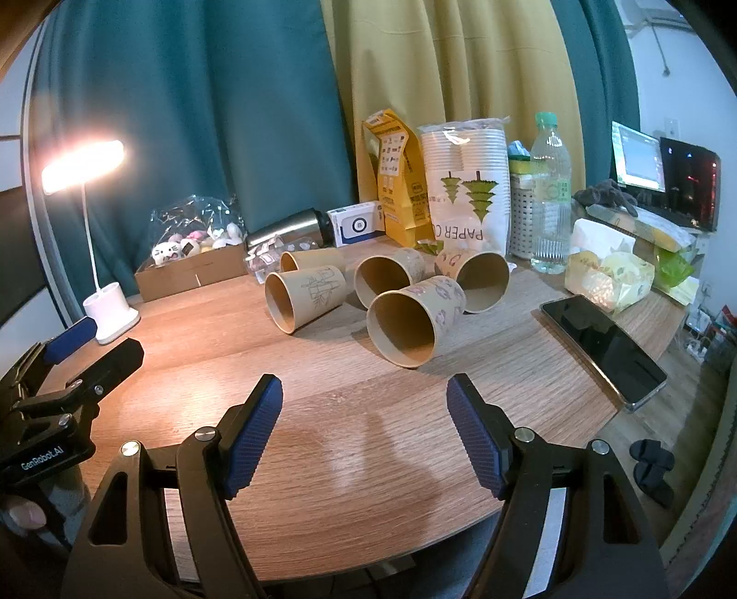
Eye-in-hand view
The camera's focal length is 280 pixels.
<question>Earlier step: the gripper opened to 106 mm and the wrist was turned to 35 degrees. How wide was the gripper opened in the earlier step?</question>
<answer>106 mm</answer>
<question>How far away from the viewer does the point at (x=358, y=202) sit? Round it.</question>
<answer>about 62 cm</answer>
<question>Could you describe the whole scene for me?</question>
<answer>A wood-grain table holds tipped-over brown paper cups, a phone, a clear bottle, a pack of tissues and a lit white lamp. Teal and yellow curtains hang behind it, and a screen stands on another surface to the right. Black gripper jaws with dark blue pads reach in from the bottom, and part of another gripper shows on the left.</answer>
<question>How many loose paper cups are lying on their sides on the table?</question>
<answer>There are five loose paper cups.</answer>
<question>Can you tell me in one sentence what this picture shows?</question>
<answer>A gripper faces a wooden table with paper cups lying on their sides and assorted household items around them.</answer>
